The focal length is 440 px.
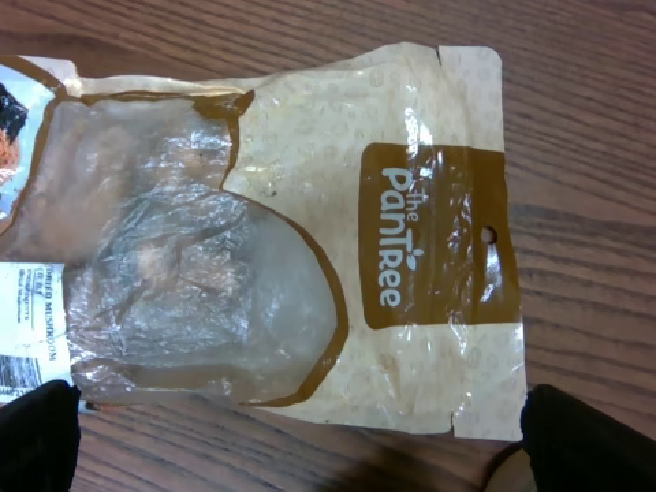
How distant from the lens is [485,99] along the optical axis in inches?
7.25

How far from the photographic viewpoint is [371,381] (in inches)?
6.76

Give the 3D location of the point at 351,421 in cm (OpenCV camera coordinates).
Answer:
(0.9, 6.9, 17.4)

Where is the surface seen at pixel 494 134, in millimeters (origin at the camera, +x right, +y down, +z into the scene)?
(68, -46, 184)

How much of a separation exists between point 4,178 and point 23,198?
0.012m

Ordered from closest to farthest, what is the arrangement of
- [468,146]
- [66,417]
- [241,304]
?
[66,417] → [241,304] → [468,146]

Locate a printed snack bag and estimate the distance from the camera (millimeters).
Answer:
(287, 234), 154 millimeters

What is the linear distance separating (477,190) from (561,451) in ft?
0.361

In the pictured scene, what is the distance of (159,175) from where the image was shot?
146 millimetres

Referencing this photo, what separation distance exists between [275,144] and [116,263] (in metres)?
0.067

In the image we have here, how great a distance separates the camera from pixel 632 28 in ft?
0.614

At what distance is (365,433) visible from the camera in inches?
7.22

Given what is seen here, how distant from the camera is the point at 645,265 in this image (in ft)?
0.610

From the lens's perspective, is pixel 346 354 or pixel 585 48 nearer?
pixel 346 354

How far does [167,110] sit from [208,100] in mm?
15

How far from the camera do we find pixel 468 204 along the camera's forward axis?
0.566 feet

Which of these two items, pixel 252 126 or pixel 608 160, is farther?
pixel 608 160

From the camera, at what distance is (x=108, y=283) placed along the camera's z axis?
144 millimetres
